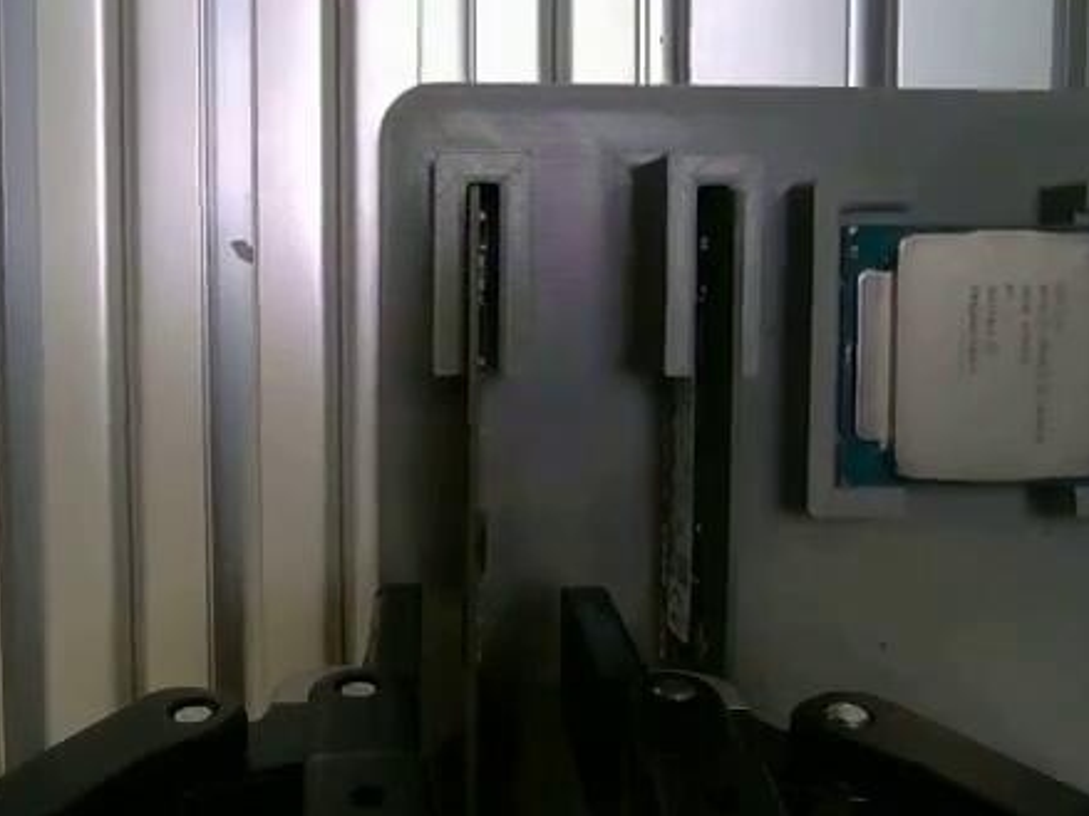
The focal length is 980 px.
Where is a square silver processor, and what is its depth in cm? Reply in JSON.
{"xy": [1003, 353], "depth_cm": 16.3}
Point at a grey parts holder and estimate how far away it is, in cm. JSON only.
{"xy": [1035, 626], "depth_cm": 17.9}
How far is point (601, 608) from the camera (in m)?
0.14
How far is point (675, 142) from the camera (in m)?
0.17
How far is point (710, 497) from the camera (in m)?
0.15
